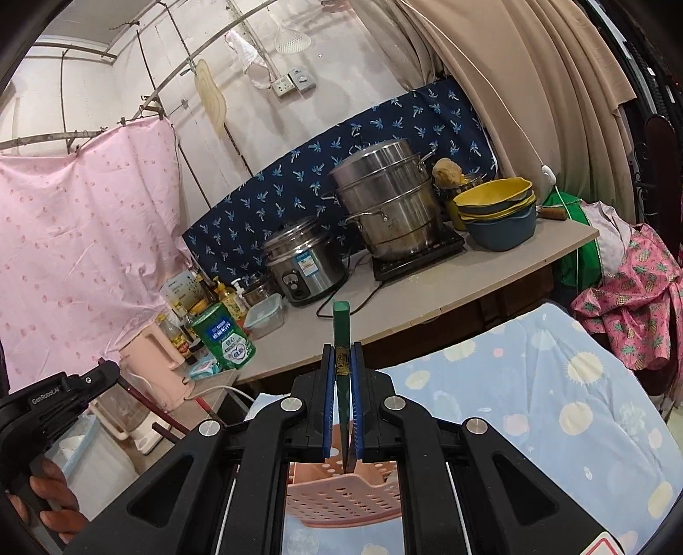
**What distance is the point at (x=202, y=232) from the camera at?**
About 112.8 cm.

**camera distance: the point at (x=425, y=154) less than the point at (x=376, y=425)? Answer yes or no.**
No.

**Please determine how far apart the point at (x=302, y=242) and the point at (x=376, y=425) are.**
About 81.2 cm.

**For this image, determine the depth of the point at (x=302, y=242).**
About 84.7 cm.

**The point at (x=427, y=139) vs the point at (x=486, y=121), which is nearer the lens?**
The point at (x=486, y=121).

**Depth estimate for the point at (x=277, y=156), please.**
About 106.7 cm.

